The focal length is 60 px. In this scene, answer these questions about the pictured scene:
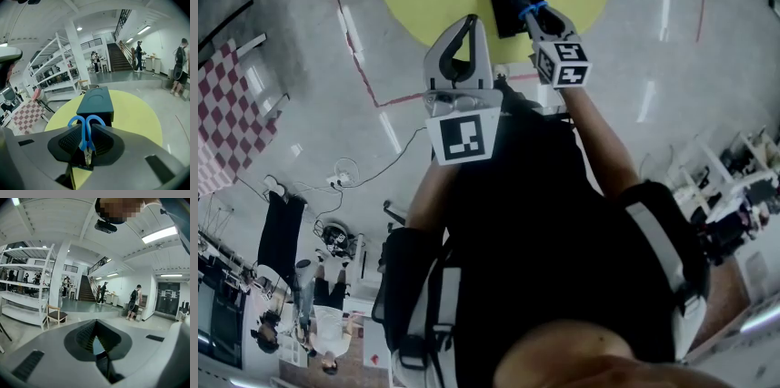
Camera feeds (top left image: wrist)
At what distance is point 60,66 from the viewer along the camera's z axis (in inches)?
230.38

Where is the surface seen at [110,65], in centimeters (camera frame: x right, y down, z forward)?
(92.2, -168.3, 295.8)

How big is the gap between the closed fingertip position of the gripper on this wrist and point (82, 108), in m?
0.136

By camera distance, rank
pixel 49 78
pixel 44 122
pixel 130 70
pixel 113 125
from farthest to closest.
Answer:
pixel 130 70 > pixel 49 78 > pixel 44 122 > pixel 113 125

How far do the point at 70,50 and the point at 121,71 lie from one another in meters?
6.201

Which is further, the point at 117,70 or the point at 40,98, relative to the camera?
the point at 117,70

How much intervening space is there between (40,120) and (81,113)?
6.805ft

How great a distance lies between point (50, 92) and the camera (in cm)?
253.7

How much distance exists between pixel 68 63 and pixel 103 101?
61.16 inches

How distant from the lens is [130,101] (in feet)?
1.032

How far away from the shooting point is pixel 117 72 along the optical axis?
271.5 cm

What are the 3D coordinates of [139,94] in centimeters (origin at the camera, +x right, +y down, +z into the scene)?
(126.6, -1.0, 141.2)

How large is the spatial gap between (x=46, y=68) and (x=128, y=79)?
3041 millimetres

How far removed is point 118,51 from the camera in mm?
3153

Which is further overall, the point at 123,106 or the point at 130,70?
the point at 130,70

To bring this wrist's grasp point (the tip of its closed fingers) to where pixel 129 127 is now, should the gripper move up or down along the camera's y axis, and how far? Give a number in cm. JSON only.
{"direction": "down", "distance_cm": 7.4}

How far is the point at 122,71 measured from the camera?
2.786 metres

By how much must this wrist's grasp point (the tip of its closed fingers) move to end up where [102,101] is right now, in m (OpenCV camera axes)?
(0.054, -0.024, 0.149)

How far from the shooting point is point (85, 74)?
5.720ft

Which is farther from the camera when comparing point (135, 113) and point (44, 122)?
point (44, 122)

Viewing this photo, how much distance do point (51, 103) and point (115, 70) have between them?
3.798 metres

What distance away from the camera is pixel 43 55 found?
1.172 m

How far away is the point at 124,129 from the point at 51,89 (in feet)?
7.210

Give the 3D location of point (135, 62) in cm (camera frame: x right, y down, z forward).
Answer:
(228.6, -176.9, 260.1)

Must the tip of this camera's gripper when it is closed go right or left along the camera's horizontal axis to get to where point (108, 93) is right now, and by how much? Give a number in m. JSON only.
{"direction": "right", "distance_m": 0.093}

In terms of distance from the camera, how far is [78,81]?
49.03 inches

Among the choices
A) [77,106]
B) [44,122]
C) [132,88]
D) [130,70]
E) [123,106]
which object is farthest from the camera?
[130,70]
